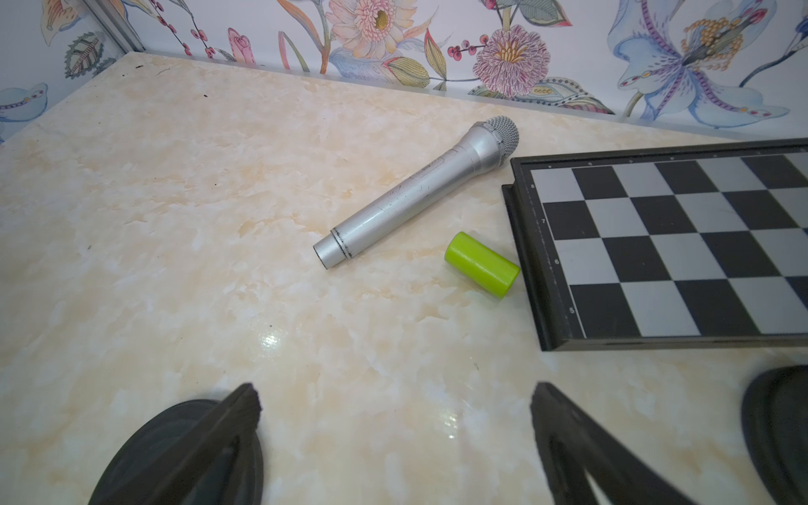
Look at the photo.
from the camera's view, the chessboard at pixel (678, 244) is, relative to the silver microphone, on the right.
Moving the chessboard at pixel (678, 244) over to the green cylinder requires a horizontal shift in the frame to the left.
